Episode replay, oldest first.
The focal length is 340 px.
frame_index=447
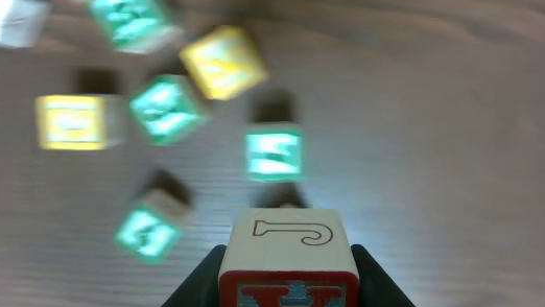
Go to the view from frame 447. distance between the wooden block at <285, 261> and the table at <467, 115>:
0.19 metres
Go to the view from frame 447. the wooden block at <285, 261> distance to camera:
0.07 metres
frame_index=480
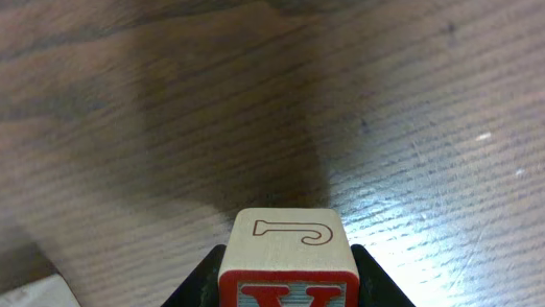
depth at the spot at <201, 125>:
0.11 metres
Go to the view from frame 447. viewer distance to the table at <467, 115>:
0.21 metres
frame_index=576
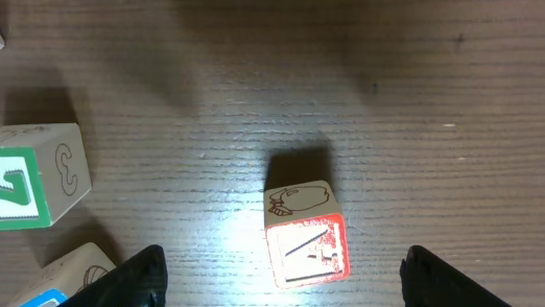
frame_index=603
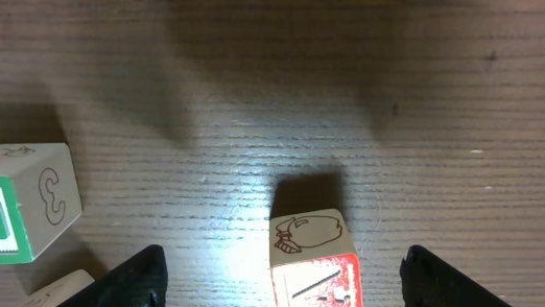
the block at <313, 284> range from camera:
0.11 metres
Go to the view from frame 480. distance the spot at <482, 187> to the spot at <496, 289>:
0.04 metres
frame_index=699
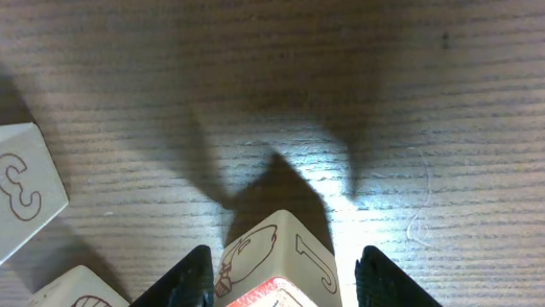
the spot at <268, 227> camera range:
0.11 metres
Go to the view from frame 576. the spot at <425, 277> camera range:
0.08 metres
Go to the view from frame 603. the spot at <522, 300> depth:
0.15 metres
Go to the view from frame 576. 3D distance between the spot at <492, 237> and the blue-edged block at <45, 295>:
0.19 metres
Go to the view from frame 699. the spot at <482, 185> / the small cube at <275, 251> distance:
0.07 metres
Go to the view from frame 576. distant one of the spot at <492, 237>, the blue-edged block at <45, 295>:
the spot at <492, 237>
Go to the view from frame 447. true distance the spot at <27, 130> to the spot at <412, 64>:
0.25 metres
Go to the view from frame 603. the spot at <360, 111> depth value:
0.12 metres
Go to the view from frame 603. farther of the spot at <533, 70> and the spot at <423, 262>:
the spot at <533, 70>
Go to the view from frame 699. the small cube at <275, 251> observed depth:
0.09 metres
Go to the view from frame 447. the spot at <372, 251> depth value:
0.23 metres
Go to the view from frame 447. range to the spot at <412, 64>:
0.21 metres
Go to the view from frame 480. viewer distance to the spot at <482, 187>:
0.11 metres
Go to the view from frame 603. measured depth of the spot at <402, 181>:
0.13 metres
